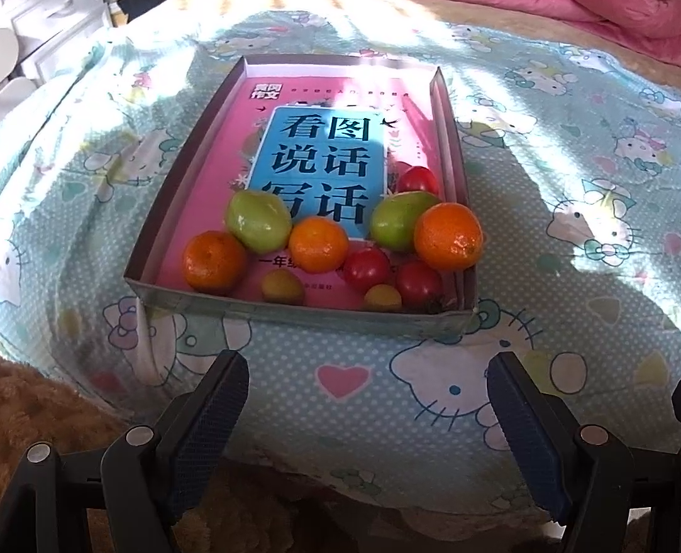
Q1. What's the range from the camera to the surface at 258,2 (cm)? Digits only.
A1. 59.9

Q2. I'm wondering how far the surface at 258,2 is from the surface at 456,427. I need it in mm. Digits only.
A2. 760

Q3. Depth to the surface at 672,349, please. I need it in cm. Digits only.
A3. 21.7

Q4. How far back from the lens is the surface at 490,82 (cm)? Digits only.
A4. 42.8

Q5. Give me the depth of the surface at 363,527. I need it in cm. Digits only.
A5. 43.4

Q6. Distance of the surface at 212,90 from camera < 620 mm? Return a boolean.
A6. true

